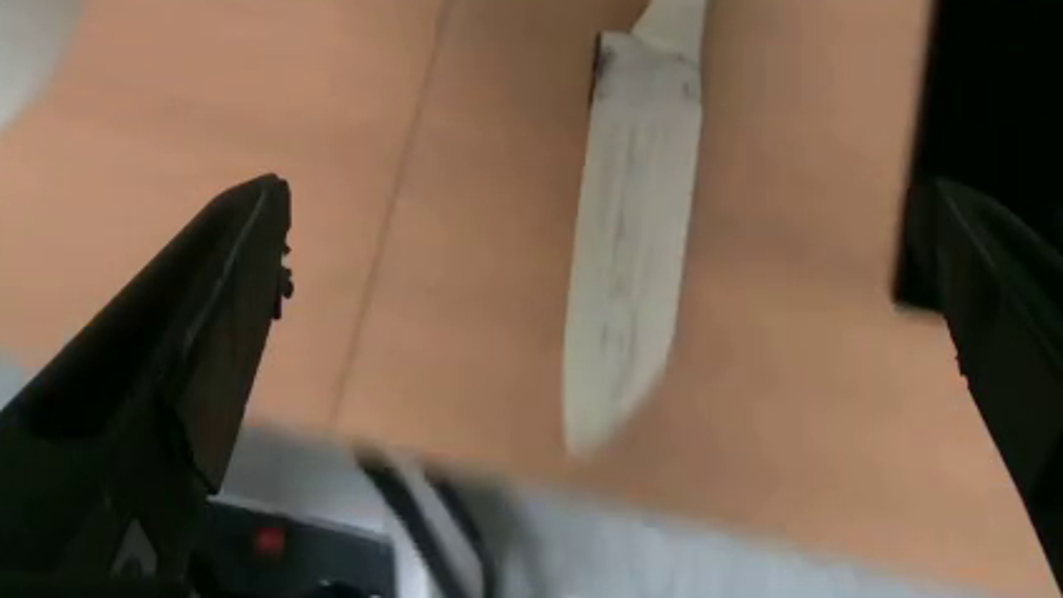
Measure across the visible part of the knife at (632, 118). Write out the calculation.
True size ≈ 4.7 cm
Edge pixels: (588, 113), (703, 126)
Size in the image = √((703 − 588)² + (126 − 113)²) = 116 px
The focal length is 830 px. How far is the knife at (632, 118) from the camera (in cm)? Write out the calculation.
Distance from the camera = focal length × true size ÷ size in the image = 830 × 4.7 ÷ 116 = 33.6 cm
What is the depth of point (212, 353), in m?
0.093
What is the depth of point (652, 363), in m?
0.312
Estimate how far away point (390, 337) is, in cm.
31.8
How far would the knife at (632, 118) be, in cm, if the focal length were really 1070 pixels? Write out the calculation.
Distance from the camera = focal length × true size ÷ size in the image = 1070 × 4.7 ÷ 116 = 43.4 cm
